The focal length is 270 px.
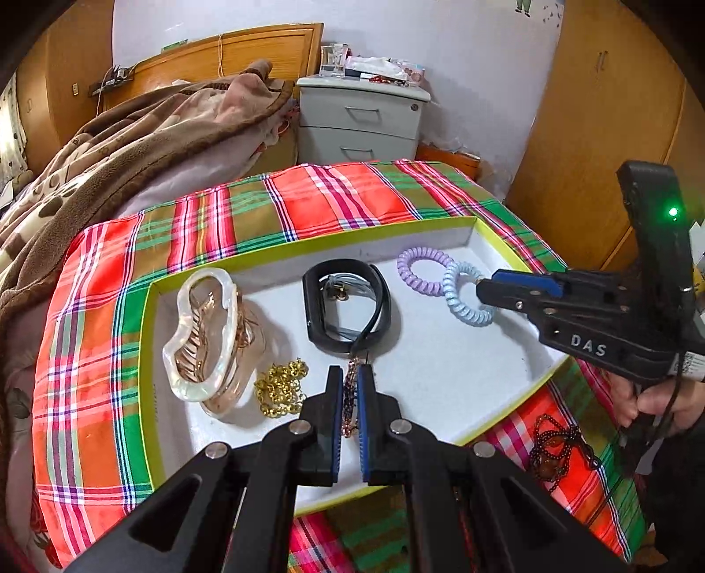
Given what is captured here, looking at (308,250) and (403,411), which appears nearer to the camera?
(403,411)

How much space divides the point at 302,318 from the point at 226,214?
5.65 inches

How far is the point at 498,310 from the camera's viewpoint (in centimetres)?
19.8

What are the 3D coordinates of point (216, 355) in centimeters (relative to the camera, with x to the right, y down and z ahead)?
(-8.0, 3.1, 14.9)

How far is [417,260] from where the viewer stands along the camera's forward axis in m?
0.219

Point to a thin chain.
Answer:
[348,399]

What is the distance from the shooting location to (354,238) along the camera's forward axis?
194 millimetres

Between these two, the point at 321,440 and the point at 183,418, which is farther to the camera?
the point at 183,418

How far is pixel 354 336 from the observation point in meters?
0.164

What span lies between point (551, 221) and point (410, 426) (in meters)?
1.163

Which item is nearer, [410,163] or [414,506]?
[414,506]

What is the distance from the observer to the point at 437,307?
19.3 centimetres

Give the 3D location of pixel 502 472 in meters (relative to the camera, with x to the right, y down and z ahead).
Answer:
(0.041, 0.045, 0.054)

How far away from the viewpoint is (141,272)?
0.619ft

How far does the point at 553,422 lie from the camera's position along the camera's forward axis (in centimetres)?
14.2

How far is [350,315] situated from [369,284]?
0.079 ft

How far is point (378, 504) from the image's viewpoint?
113mm

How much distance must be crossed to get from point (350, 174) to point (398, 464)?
30.7cm
